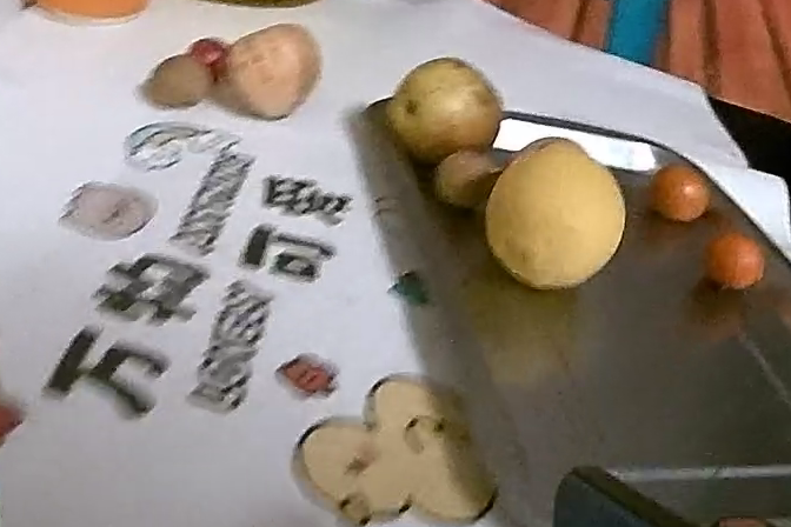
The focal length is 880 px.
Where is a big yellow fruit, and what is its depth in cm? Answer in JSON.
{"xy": [558, 207], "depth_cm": 32.4}
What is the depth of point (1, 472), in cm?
21.6
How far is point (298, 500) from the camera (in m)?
0.229
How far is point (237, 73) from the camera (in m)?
0.416
